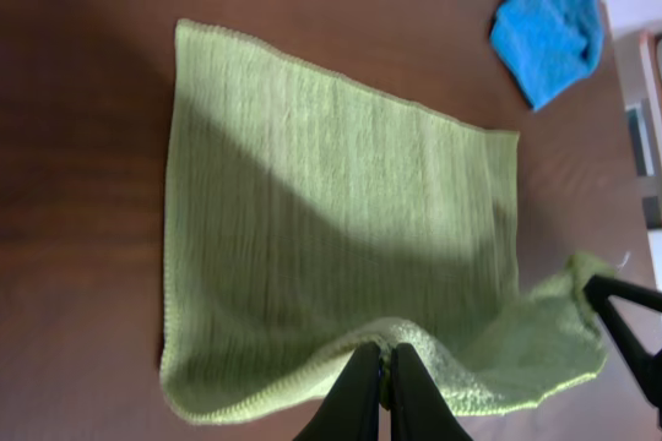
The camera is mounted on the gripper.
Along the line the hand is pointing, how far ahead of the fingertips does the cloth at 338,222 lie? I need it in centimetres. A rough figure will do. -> Along the tool axis, the cloth at 338,222 sits beyond the tool tip by 15 centimetres.
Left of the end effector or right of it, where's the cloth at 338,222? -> Measured against the claw, the cloth at 338,222 lies left.
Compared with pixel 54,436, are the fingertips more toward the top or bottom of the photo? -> The fingertips are closer to the top edge than pixel 54,436.
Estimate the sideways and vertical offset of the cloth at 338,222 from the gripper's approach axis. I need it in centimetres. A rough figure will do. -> The in-plane displacement from the gripper axis to the cloth at 338,222 amounts to 3 centimetres to the left and 3 centimetres down.
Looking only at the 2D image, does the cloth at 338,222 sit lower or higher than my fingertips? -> In the 2D image, the cloth at 338,222 appears higher than the fingertips.
